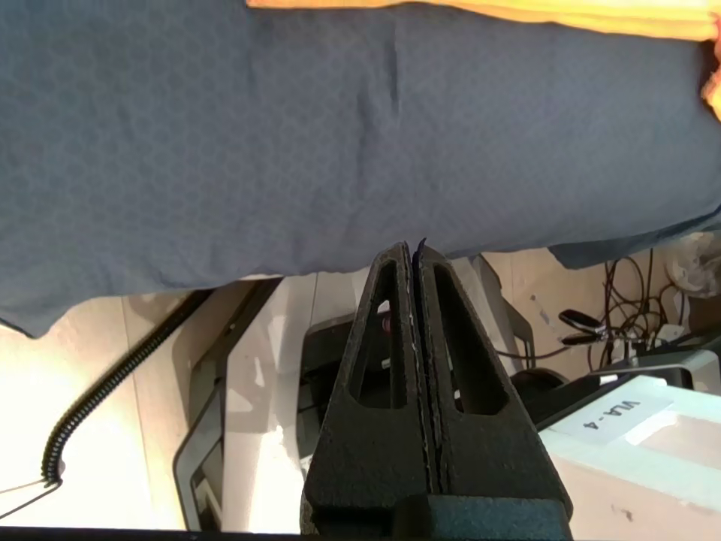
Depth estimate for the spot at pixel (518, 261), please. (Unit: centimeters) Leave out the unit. 104.8
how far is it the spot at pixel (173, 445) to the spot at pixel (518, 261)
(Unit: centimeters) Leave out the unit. 75.3
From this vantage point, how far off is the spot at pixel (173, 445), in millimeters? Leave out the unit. 745
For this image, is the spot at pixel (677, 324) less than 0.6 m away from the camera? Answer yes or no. No.
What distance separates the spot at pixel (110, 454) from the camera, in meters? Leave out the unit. 0.702
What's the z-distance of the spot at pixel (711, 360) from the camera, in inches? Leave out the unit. 18.1
